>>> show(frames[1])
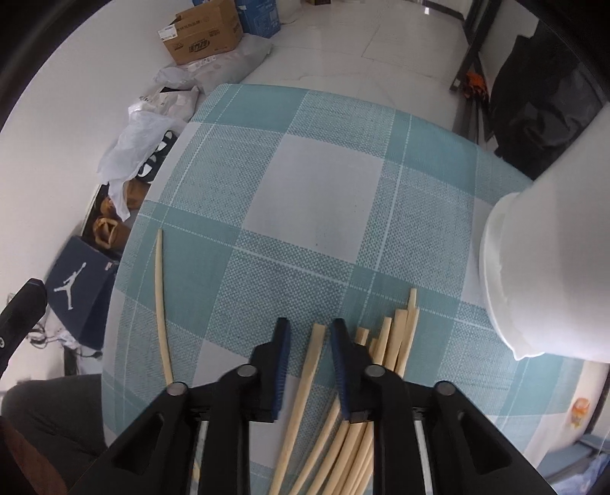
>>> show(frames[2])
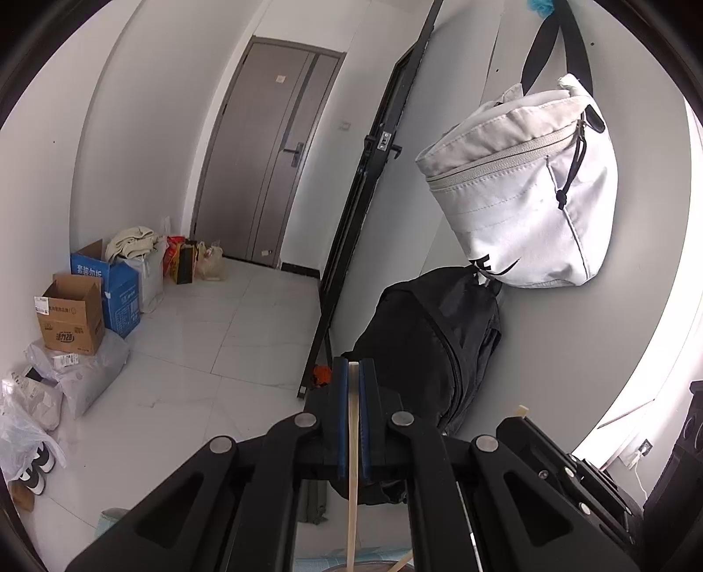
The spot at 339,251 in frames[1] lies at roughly 12.5 cm from the camera.
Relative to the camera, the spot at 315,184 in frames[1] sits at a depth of 13.1 cm.
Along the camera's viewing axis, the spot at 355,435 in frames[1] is 10.3 cm out.
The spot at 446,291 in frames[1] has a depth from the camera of 11.9 cm.
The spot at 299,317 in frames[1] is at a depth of 12.1 cm.
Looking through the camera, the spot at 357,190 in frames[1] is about 12.9 cm away.
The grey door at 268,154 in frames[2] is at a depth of 191.0 cm.
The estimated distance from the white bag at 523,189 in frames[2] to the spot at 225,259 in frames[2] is 227.1 cm.
